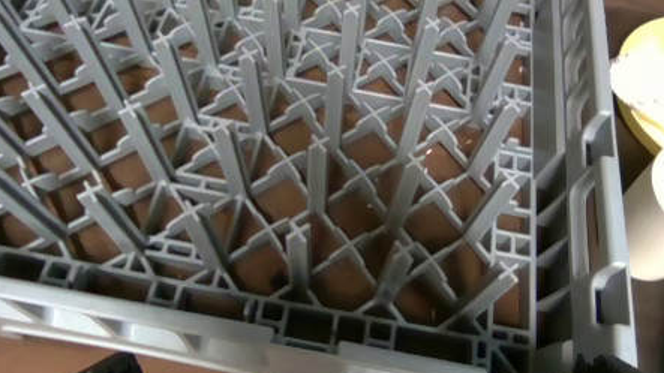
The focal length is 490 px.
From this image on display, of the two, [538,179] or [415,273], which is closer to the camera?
[415,273]

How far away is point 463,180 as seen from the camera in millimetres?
348

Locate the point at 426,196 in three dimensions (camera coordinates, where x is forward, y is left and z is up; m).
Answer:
(0.332, -0.065, -0.007)

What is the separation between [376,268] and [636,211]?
0.534ft

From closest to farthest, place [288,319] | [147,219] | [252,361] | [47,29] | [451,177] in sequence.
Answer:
[252,361]
[288,319]
[147,219]
[451,177]
[47,29]

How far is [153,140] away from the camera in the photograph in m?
0.30

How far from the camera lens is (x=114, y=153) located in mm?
348

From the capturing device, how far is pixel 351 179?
0.34 m

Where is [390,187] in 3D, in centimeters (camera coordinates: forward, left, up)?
(34.8, -4.2, -0.1)

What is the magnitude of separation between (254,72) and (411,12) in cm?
18.5

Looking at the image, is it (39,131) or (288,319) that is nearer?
(288,319)

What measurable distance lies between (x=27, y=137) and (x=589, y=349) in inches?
15.40

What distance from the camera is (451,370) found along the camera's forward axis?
0.20 m

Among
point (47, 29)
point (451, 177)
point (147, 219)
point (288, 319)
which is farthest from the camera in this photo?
point (47, 29)

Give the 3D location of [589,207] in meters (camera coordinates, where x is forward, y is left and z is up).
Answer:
(0.277, -0.151, -0.012)

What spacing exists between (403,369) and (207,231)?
0.12 meters

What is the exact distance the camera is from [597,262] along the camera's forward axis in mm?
245

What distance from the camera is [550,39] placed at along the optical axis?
1.233 feet

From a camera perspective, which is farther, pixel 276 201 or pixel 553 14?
pixel 553 14

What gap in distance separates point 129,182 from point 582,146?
300 millimetres

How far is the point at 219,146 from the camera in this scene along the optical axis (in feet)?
0.91

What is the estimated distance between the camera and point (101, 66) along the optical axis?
0.33 meters

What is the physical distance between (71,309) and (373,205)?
0.637 ft
